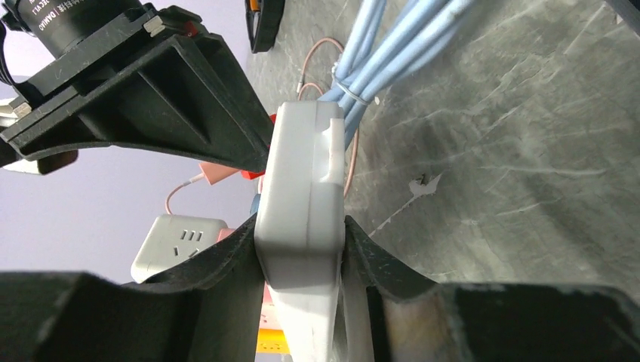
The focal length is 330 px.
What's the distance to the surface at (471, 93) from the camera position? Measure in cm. It's 16.7 cm away.
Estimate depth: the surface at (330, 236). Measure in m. It's 0.108 m away.
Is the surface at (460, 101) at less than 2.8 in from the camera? No
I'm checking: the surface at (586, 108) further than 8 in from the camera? No
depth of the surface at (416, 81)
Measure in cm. Roughly 20.8 cm from the viewpoint.
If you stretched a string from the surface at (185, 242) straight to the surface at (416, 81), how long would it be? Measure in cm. approx 20.4 cm
